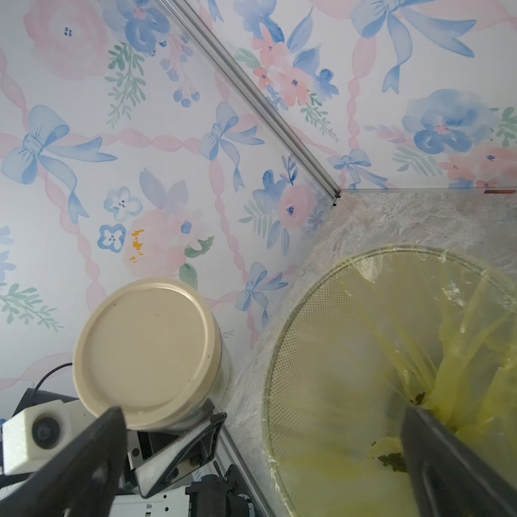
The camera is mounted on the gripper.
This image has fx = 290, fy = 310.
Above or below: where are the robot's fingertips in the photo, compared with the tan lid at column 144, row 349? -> Below.
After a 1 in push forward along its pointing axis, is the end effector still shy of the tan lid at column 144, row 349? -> Yes.
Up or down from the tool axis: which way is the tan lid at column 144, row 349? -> Down.
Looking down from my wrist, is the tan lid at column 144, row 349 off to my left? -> Yes.
